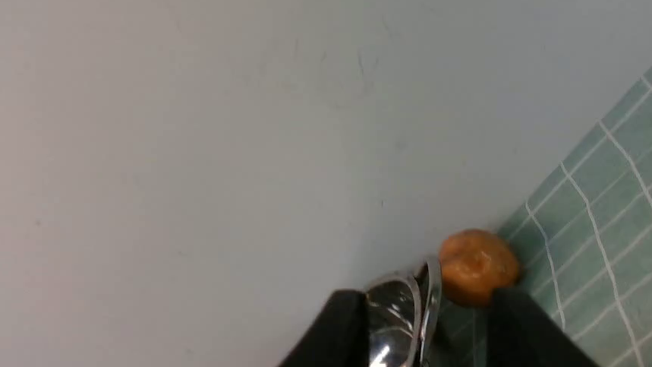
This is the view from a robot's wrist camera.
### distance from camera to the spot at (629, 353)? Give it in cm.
Depth: 39.8 cm.

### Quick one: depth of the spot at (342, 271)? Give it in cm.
The spot at (342, 271) sits about 68.9 cm away.

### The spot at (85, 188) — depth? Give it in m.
Roughly 0.673 m.

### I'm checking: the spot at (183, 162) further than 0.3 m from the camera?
yes

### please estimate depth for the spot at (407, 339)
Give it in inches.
Roughly 24.2 in.

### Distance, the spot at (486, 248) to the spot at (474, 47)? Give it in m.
roughly 0.167 m

